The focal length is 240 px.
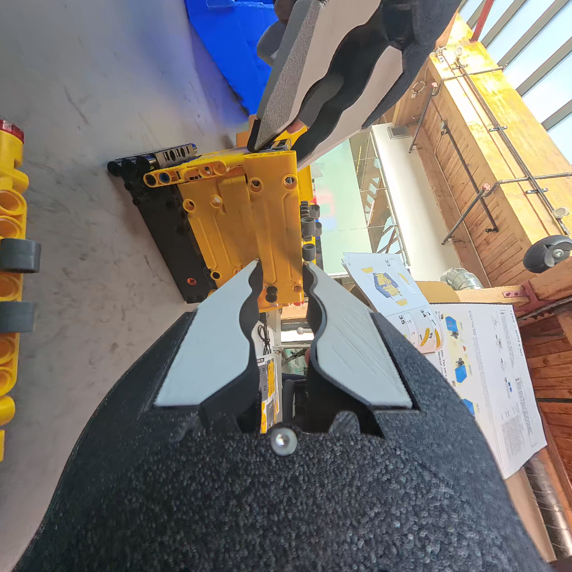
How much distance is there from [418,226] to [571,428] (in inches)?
129.15

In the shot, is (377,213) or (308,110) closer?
(308,110)

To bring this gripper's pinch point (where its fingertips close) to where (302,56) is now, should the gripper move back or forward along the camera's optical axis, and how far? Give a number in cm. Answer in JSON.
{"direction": "back", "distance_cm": 4.1}

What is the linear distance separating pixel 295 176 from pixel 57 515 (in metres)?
0.13

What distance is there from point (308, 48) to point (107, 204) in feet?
0.41

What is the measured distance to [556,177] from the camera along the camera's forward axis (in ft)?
9.72

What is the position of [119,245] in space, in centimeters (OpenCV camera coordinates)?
(-9.2, -2.3, 13.3)

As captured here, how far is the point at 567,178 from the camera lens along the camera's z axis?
2.94 meters

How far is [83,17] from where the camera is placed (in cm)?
12.3

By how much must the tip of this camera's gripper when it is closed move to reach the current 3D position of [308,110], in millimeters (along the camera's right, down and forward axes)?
(15, -103, 7)

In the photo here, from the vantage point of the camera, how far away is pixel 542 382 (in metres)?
3.02

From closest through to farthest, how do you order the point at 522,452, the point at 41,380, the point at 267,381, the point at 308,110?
the point at 41,380 → the point at 308,110 → the point at 267,381 → the point at 522,452

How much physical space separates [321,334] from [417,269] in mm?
4572

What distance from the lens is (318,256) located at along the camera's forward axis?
14.884 ft

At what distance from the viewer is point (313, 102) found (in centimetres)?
15.9

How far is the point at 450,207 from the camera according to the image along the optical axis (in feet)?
14.72

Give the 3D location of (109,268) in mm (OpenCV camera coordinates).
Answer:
(-92, -9, 124)

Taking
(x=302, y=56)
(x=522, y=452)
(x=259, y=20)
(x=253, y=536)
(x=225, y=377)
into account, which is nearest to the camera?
(x=253, y=536)

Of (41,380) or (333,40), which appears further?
(333,40)

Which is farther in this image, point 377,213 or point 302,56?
point 377,213

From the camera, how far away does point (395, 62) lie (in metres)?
0.14

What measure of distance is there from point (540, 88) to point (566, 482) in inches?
206.31

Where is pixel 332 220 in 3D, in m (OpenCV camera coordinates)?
(0.951, -1.334, 4.894)

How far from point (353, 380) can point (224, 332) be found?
0.148ft

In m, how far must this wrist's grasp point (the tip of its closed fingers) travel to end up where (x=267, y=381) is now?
0.29

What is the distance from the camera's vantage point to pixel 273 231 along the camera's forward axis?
0.429 ft

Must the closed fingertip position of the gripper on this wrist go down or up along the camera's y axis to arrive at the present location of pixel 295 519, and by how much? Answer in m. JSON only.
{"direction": "down", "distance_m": 0.055}
